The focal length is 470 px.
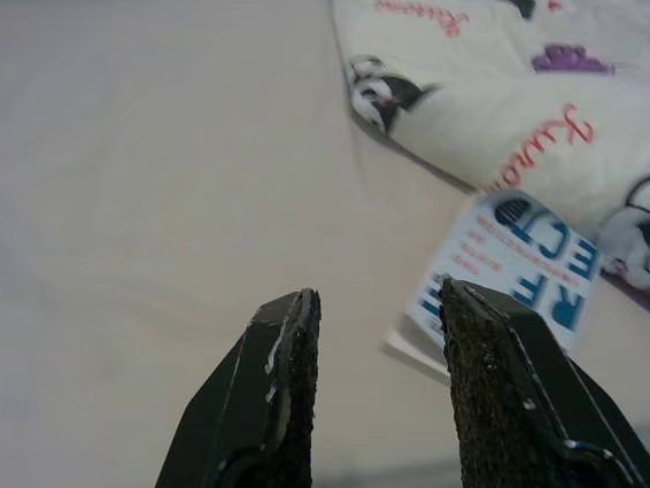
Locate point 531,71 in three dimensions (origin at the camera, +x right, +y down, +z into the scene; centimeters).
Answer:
(26.7, -22.3, 60.6)

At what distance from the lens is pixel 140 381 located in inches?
15.27

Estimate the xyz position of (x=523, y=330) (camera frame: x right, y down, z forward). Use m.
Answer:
(0.031, 0.014, 0.073)

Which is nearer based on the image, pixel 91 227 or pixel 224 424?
pixel 224 424

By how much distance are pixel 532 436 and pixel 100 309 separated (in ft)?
1.44

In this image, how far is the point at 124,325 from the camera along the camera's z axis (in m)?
0.42

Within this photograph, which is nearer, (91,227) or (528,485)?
(528,485)

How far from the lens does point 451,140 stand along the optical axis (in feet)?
1.61

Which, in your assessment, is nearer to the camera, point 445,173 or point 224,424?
point 224,424

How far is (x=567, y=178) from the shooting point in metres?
0.42

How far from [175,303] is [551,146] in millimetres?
379

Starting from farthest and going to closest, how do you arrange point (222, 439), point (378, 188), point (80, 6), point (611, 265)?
point (80, 6) → point (378, 188) → point (611, 265) → point (222, 439)

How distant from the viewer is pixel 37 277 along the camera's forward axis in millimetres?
456

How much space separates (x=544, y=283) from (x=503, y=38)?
41.4 centimetres

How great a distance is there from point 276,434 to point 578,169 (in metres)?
0.44

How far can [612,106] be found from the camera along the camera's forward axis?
444mm

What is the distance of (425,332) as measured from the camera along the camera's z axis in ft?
1.23

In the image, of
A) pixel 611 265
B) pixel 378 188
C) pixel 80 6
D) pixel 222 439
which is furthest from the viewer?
pixel 80 6

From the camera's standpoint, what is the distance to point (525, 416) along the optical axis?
0.06 metres

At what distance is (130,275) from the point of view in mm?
454

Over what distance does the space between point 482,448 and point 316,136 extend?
529 millimetres

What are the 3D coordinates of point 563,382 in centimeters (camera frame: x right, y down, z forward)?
(3.3, 1.9, 6.4)
